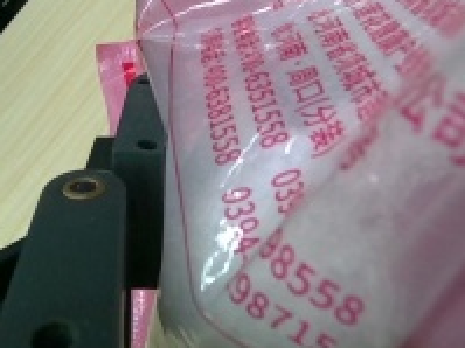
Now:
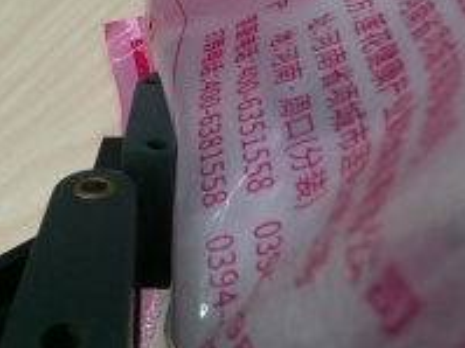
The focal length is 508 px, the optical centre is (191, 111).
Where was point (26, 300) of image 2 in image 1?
on the gripper
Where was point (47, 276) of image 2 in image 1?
on the gripper
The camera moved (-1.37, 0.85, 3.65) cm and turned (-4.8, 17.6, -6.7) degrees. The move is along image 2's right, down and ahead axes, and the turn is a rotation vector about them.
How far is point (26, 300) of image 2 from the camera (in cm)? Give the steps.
Same point in image 1: it moves with the camera, so can't triangulate
Depth ≈ 5.4 cm
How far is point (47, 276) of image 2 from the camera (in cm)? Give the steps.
Same point in image 1: it moves with the camera, so can't triangulate
Depth ≈ 5.7 cm
